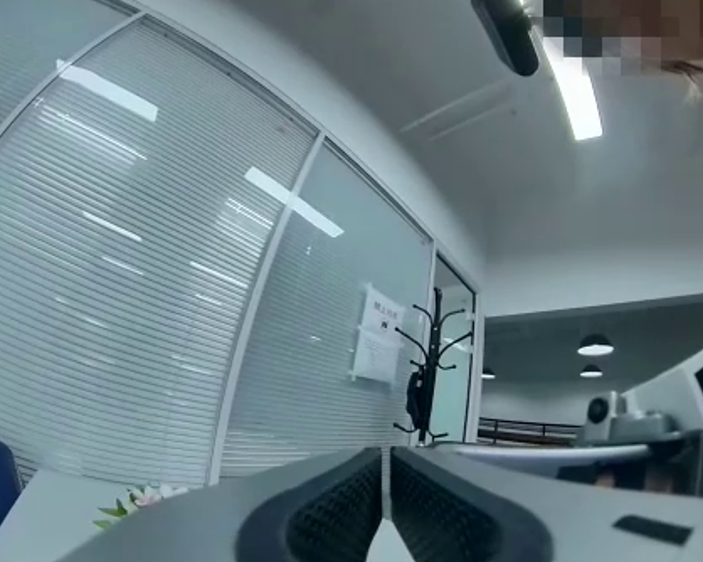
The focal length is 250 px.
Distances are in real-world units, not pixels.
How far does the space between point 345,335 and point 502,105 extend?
84.09 inches

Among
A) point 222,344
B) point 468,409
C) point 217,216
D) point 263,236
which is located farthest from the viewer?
point 468,409

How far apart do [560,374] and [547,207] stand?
3.21 meters

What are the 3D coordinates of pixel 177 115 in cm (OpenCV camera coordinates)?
(-66.7, -64.4, 80.9)

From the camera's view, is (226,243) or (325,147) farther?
(325,147)

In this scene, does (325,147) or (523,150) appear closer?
(325,147)

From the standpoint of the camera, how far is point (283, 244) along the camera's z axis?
3.379 ft

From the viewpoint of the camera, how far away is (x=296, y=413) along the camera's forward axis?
0.90 metres

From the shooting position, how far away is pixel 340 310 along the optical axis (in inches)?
45.39

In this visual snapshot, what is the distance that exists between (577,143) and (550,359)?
3.73 metres

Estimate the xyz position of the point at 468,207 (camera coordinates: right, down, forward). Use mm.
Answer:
(1209, -799, 2484)

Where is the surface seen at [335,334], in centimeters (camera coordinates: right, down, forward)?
(-7.3, 23.5, 111.0)

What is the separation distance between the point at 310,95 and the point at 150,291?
1275 millimetres

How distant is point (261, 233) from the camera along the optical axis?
38.44 inches

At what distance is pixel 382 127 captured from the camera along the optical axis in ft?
5.56

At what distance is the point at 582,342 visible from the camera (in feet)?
7.80

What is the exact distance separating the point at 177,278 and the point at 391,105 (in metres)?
1.96

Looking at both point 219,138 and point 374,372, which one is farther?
point 374,372

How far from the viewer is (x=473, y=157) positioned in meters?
2.38

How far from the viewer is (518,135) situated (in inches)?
78.94

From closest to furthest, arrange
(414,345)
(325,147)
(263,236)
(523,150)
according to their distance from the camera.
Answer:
(263,236), (325,147), (414,345), (523,150)

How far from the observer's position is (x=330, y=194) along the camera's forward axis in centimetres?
125.6

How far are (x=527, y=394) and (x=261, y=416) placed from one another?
508.8 cm
